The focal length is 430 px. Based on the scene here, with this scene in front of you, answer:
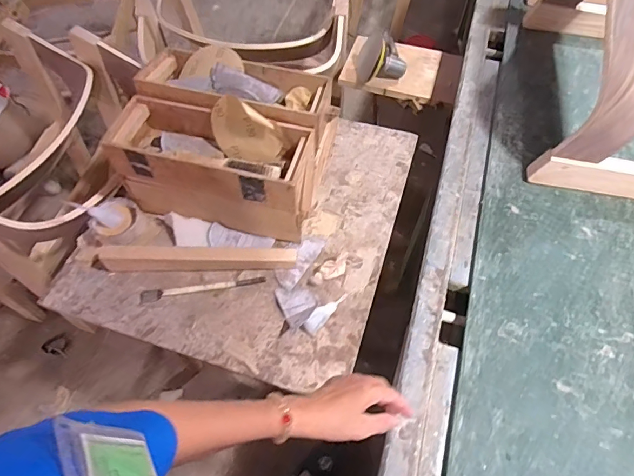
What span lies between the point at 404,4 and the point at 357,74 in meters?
0.99

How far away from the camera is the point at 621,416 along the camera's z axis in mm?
589

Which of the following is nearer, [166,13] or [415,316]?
[415,316]

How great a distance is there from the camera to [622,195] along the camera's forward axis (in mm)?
765

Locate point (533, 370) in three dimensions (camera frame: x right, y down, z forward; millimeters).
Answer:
(313, 192, 622)

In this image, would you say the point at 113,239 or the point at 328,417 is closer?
the point at 328,417

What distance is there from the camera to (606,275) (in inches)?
27.40

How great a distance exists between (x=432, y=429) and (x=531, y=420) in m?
0.14

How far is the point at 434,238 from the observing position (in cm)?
74.4

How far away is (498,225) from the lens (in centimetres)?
74.7

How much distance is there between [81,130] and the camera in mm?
1345

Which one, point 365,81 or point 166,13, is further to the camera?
point 166,13

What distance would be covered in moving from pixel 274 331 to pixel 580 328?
1.536 feet

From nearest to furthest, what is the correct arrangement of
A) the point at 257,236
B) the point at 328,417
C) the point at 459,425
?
the point at 328,417 < the point at 459,425 < the point at 257,236

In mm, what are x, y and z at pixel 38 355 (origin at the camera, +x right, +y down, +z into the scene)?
(-831, 349, 1285)

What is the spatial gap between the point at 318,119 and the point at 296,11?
188.2cm

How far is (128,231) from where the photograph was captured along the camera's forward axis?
74.2 centimetres

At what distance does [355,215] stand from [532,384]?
392 mm

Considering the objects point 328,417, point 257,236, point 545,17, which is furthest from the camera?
point 545,17

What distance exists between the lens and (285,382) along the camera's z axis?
642 millimetres

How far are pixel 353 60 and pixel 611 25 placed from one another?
62.9 centimetres

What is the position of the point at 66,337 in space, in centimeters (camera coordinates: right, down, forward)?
(-75.4, 29.8, 129.5)

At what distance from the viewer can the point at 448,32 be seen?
2237 millimetres
